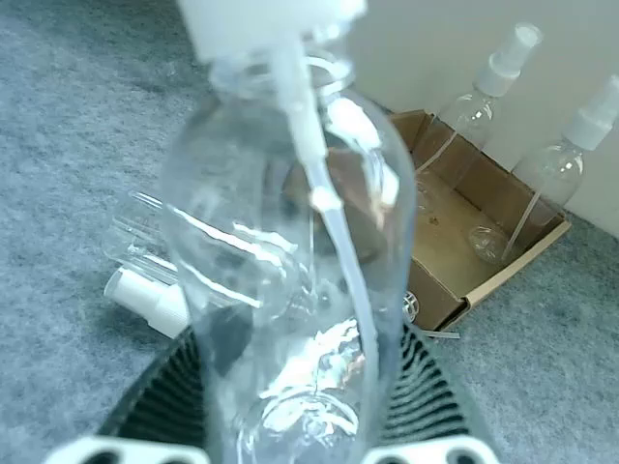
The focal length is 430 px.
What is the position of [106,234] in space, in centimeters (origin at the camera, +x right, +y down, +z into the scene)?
(-11.8, 0.1, 24.1)

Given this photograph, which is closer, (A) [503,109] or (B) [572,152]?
(B) [572,152]

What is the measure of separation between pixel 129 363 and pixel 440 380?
0.16 metres

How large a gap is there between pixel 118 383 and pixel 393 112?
369 mm

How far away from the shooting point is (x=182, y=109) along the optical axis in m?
0.34

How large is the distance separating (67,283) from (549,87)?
39.5cm

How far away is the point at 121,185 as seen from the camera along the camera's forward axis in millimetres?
270

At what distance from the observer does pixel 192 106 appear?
349 mm

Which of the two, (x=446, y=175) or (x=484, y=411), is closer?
(x=484, y=411)

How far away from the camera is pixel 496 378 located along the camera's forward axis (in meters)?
0.25

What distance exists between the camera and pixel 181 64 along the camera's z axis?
38.9 centimetres

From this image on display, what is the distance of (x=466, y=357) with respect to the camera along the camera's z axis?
0.846ft

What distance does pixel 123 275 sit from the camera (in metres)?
0.20

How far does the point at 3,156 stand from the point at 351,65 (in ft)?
1.06

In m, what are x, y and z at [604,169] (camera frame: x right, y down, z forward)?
(0.256, -0.057, 0.393)

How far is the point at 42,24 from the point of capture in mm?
365

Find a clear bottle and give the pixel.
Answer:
(289, 241)
